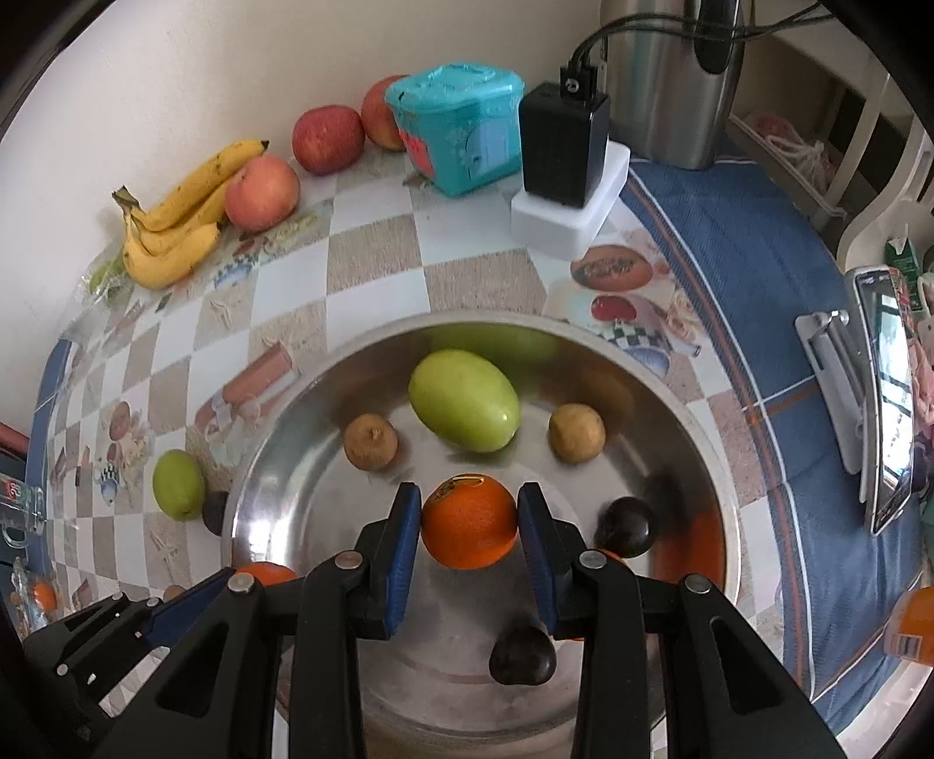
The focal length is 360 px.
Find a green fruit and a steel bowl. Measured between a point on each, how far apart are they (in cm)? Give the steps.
Green fruit: pixel (459, 393), depth ≈ 14.1 cm
Steel bowl: pixel (299, 507), depth ≈ 16.6 cm
Difference across the image ≈ 10.1 cm
Depth difference = 16.6 - 14.1 = 2.5 cm
Total distance = sqrt(difference across the image^2 + depth difference^2) = sqrt(10.1^2 + 2.5^2) = 10.4 cm
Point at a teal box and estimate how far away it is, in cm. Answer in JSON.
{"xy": [455, 114], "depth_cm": 16.5}
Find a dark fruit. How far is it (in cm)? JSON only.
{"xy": [523, 657], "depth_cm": 11.4}
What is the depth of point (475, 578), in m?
0.149
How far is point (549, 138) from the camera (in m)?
0.137
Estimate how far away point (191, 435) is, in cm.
20.0
